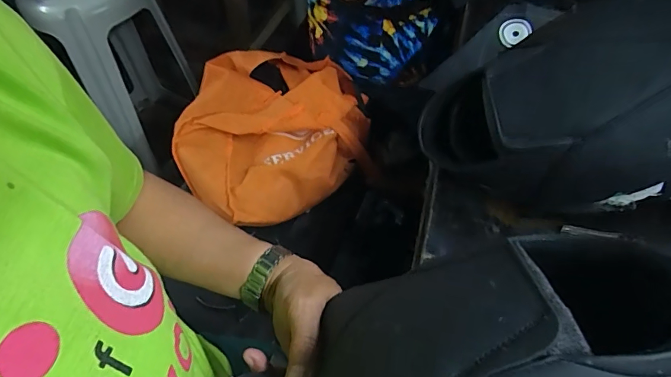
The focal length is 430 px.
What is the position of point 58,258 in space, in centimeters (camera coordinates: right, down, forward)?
(-11.8, 3.0, 18.3)

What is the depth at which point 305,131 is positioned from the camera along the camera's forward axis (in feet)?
2.253

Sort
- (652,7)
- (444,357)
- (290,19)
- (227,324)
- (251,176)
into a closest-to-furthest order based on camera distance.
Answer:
(444,357) < (652,7) < (227,324) < (251,176) < (290,19)

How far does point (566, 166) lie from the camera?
1.126ft

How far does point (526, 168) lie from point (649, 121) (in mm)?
89

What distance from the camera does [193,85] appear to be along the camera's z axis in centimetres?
132.2

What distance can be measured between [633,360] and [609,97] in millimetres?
228

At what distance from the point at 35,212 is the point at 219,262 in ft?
0.627

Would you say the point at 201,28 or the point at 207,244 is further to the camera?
the point at 201,28

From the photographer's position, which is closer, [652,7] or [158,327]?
[158,327]

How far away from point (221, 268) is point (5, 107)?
21.1cm

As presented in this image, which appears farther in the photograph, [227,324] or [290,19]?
[290,19]

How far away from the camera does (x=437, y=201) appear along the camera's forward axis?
1.362 feet

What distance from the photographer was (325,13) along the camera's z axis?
0.744 m

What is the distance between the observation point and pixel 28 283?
16.6cm

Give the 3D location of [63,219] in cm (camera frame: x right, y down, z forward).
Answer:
(-12.0, 1.4, 19.0)

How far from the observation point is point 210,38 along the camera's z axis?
1949 mm

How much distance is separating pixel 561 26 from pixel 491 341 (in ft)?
0.982

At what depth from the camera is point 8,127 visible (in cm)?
18.3

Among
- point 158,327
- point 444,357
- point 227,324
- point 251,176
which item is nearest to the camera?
point 444,357

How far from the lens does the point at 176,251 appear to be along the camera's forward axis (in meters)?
0.362

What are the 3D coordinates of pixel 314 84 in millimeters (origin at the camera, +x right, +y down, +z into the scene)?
(-36, -177, 729)
